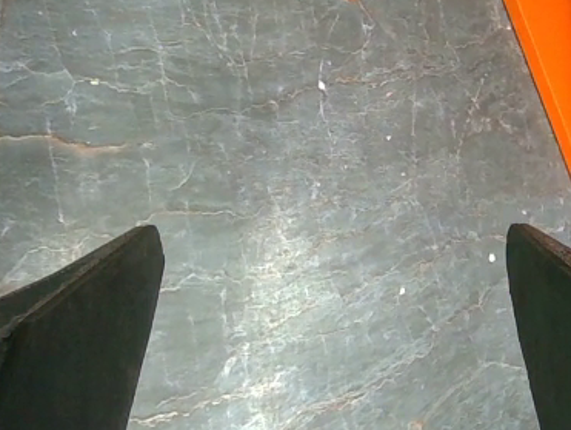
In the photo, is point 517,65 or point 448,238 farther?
point 517,65

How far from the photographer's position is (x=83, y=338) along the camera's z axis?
0.362 ft

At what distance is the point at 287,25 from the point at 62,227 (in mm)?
155

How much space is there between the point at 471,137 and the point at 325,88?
5.46 inches

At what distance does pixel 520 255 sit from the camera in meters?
0.131

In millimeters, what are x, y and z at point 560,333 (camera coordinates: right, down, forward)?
(51, 22, 108)

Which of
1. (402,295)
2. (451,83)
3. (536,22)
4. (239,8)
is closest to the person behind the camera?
(239,8)

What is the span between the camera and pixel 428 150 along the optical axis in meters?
0.392

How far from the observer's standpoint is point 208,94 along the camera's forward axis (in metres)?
0.295

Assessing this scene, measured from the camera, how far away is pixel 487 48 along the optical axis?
429mm

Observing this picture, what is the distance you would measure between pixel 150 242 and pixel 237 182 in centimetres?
16.4

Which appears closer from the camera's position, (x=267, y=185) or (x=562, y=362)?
(x=562, y=362)

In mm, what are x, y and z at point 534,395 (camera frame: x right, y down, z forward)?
(52, 38, 125)

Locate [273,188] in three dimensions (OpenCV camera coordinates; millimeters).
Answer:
(-6, -14, 320)

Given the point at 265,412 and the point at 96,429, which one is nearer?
the point at 96,429

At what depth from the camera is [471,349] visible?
423 mm

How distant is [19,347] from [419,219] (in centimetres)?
32.3

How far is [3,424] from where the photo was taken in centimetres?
8.7

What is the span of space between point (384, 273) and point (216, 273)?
0.383 feet

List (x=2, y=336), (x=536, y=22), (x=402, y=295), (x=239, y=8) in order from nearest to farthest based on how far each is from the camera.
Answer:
(x=2, y=336) < (x=239, y=8) < (x=402, y=295) < (x=536, y=22)

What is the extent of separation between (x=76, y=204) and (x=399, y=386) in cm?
22.8

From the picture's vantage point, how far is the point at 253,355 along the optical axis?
315mm

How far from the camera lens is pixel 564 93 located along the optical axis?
1.553 feet
